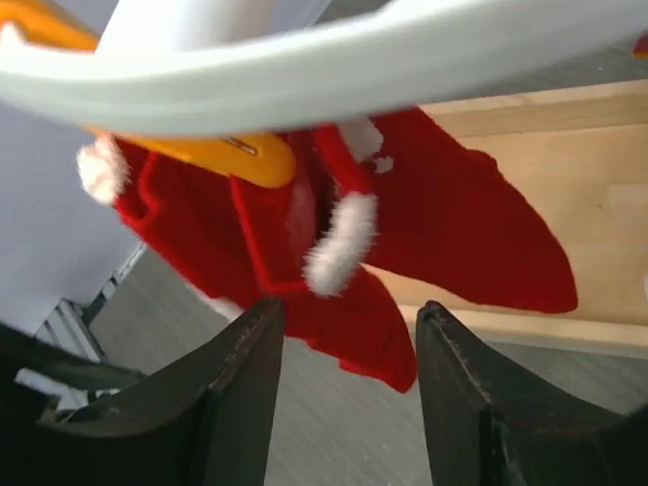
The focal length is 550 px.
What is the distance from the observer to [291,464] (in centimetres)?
57.3

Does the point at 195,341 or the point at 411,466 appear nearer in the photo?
the point at 411,466

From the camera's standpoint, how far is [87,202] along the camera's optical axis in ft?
2.75

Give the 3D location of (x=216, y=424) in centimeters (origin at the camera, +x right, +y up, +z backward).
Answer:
(-1.5, -2.6, -8.0)

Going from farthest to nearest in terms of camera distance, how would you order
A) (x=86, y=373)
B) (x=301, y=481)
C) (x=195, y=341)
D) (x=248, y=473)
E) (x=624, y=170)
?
(x=195, y=341)
(x=301, y=481)
(x=624, y=170)
(x=86, y=373)
(x=248, y=473)

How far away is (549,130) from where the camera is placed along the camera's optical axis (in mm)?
545

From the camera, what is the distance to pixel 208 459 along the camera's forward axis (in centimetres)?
7.7

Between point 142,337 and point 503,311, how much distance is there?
49.9cm

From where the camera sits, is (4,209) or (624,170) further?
(4,209)

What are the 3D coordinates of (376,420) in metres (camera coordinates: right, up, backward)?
(0.053, -0.174, -0.540)

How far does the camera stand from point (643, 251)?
0.46 meters

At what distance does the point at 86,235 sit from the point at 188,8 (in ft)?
2.69

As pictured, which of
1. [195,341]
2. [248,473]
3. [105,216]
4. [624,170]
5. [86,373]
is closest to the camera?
[248,473]

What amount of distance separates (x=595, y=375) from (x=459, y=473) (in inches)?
16.66

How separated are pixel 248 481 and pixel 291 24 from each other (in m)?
0.88

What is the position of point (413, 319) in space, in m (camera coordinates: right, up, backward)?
(0.083, -0.071, -0.505)

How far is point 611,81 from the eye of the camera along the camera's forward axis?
537mm

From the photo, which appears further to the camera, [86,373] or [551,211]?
[551,211]

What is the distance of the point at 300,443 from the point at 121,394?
20.74 inches

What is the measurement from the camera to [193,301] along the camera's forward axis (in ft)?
2.43

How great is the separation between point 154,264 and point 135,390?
2.486 feet

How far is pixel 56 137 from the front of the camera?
2.509 feet

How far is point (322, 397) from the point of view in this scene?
582 millimetres
